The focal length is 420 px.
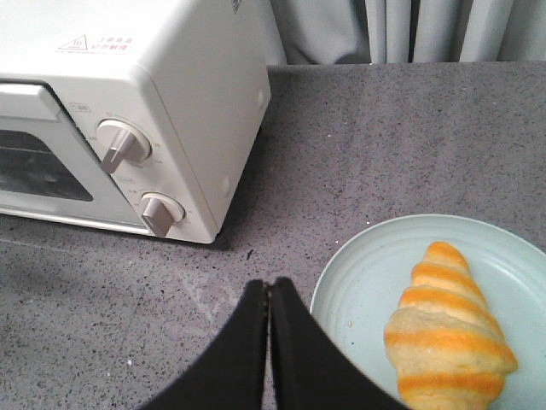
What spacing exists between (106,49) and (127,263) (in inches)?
8.30

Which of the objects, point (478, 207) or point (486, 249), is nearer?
point (486, 249)

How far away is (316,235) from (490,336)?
0.165 metres

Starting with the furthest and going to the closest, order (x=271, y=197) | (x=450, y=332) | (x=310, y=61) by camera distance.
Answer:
(x=310, y=61), (x=271, y=197), (x=450, y=332)

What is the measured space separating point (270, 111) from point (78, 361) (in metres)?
0.336

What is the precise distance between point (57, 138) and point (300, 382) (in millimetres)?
297

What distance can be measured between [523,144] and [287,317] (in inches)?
17.12

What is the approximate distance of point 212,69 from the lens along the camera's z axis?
1.064 ft

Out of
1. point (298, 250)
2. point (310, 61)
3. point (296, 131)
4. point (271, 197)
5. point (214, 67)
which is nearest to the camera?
point (214, 67)

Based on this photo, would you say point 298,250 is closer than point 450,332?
No

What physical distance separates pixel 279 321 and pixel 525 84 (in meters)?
0.518

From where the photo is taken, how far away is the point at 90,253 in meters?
0.417

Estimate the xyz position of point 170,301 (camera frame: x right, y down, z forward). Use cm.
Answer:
(-8.9, 9.4, 37.3)

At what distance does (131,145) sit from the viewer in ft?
0.905

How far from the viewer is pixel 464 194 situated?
0.404 meters

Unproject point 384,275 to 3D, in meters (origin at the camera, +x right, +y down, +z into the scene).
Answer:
(0.097, 0.068, 0.357)

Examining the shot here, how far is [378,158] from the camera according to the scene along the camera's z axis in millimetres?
448

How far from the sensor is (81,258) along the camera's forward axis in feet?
1.360

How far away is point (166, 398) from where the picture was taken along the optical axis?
0.212 feet

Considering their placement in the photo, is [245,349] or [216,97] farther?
[216,97]

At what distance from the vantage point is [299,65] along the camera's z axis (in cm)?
57.6

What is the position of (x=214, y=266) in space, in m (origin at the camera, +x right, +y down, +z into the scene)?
(-0.052, 0.067, 0.390)

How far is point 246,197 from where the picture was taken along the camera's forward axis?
1.437 ft
